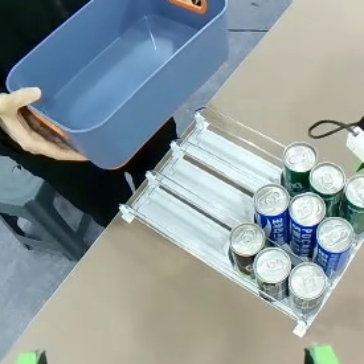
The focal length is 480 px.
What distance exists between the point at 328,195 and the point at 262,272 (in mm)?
145

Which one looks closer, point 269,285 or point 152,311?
point 269,285

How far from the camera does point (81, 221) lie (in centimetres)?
181.3

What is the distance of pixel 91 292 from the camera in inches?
31.56

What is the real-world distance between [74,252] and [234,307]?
1148 mm

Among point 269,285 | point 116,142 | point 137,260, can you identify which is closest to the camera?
point 116,142

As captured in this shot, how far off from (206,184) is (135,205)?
13.4 centimetres

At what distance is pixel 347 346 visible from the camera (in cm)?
67.4

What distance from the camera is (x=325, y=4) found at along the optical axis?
100.1 cm

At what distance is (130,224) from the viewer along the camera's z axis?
0.846 metres

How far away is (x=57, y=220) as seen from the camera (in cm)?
162.2

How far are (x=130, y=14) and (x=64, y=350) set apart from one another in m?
0.566

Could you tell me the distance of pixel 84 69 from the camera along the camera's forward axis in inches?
27.54

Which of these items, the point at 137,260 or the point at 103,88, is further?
the point at 137,260

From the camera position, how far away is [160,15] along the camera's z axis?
2.359ft

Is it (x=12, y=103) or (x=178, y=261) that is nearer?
(x=12, y=103)

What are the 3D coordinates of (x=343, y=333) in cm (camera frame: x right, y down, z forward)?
(25.2, 23.2, 68.5)

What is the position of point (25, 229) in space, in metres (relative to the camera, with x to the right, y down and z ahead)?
(-0.648, 0.193, 1.894)

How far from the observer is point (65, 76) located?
0.679 meters

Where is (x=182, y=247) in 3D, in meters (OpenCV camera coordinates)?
(0.000, 0.113, 0.807)

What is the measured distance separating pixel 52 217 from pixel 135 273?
87.0 cm

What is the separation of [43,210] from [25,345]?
808mm

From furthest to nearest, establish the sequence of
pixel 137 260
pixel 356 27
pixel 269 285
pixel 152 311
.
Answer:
pixel 356 27 → pixel 137 260 → pixel 152 311 → pixel 269 285
